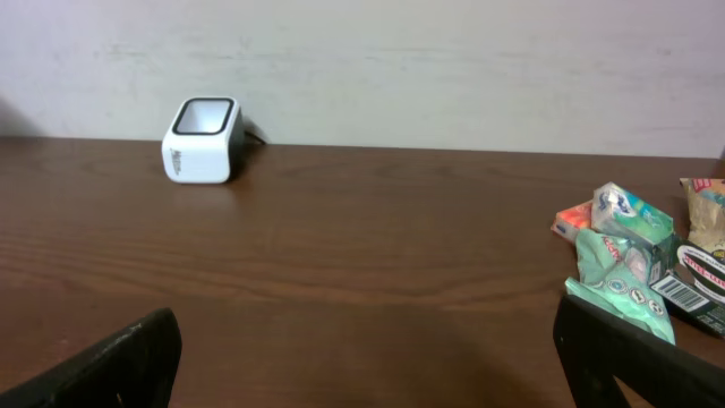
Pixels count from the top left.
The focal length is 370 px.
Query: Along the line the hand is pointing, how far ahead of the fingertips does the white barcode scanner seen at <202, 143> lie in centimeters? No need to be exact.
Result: 38 cm.
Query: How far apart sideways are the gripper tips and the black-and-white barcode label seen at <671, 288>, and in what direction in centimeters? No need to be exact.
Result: Right 24 cm.
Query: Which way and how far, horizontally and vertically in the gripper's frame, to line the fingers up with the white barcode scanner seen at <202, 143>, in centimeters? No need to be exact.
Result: Left 20 cm, down 5 cm.
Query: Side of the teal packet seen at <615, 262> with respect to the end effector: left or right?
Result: Right.
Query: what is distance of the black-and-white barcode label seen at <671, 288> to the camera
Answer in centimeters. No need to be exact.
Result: 28 cm.
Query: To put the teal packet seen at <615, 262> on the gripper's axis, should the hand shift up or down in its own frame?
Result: Down.
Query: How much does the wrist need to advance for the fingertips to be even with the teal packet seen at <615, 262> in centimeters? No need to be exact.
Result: 19 cm.
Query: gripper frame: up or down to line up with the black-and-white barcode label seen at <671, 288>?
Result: Down.
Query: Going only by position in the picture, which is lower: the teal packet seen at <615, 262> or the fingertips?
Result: The fingertips.
